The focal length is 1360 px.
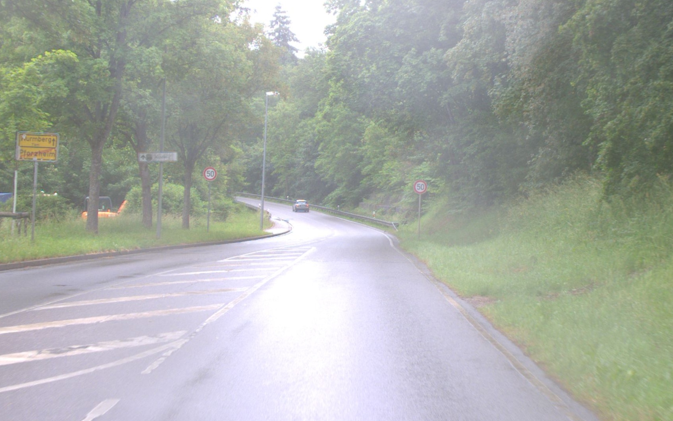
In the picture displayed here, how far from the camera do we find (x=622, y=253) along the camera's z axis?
25.5 meters

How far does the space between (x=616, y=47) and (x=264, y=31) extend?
35.2 metres

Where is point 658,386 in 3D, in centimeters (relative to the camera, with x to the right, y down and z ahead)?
(257, 139, 1084)

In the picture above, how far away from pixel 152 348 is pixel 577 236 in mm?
18665

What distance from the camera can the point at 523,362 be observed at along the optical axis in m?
12.8

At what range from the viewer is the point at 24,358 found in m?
12.5

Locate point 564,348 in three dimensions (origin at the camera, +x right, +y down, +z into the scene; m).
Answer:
(2.26, 1.37, 13.51)

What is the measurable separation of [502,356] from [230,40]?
4215 cm

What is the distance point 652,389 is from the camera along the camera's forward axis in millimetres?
10432

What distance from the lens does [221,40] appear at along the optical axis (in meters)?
53.9

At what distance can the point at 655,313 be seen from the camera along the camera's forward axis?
17.4 meters

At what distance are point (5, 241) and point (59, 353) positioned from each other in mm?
19675

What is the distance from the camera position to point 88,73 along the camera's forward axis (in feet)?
140

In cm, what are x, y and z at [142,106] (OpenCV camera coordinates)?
(-736, -391, 5149)

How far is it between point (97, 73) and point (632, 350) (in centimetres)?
3117

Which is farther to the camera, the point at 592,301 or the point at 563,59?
the point at 563,59

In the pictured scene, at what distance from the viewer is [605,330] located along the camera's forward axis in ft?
49.8

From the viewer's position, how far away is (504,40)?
1702 inches

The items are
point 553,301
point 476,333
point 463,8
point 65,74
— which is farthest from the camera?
point 463,8

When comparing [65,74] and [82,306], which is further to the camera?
[65,74]

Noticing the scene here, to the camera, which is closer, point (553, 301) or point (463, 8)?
point (553, 301)

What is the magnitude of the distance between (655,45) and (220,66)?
31981 mm

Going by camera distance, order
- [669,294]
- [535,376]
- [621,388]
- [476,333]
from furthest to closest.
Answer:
[669,294], [476,333], [535,376], [621,388]
